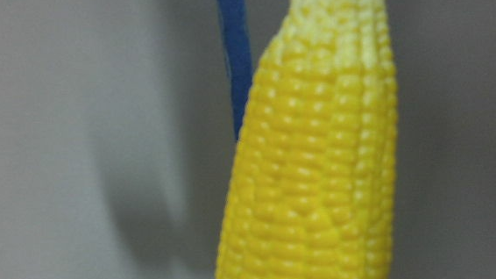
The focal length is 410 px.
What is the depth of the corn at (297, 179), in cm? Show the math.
True size ≈ 4.3 cm
Endpoints: (232, 176), (393, 184)
Apparent size = √((393 − 232)² + (184 − 176)²) = 161 px
Depth = focal length × true size / apparent size = 410 × 4.3 / 161 = 11.0 cm
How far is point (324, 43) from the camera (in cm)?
9.7
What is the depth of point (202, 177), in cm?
16.7
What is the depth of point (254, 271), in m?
0.112
